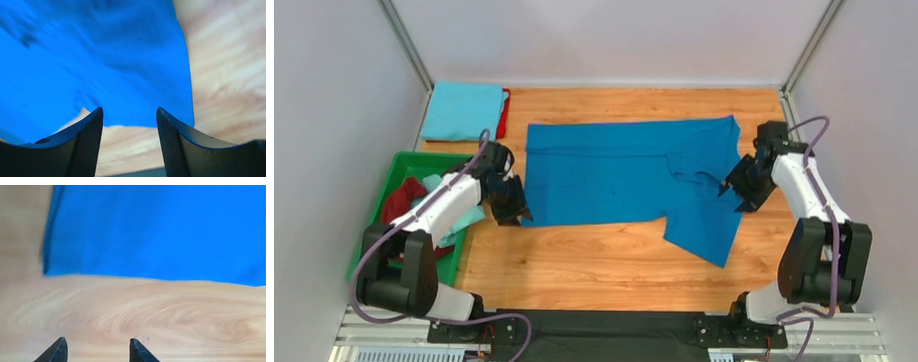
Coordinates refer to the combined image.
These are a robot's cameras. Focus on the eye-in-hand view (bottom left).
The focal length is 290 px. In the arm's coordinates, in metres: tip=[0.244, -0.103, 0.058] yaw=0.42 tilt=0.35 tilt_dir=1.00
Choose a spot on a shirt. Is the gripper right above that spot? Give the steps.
Shirt: at (190, 200)
Spot straight below the gripper: (74, 288)
Offset right in the image ≈ 0.073 m
Offset up in the image ≈ 0.051 m
Image right, in the arm's axes = (cos(yaw), sin(yaw)) = (cos(0.42), sin(0.42)) = (0.913, 0.408)
Image up, in the arm's axes = (-sin(yaw), cos(yaw)) = (-0.408, 0.913)
Move = offset right × image right + offset up × image up = 0.073 × (0.913, 0.408) + 0.051 × (-0.408, 0.913) = (0.046, 0.076) m
New position = tip + move = (0.244, -0.103) + (0.046, 0.076) = (0.290, -0.027) m
Distance to move = √(0.046² + 0.076²) = 0.089 m
Lined up (within 0.02 m)? 0.089 ≥ 0.02, so no
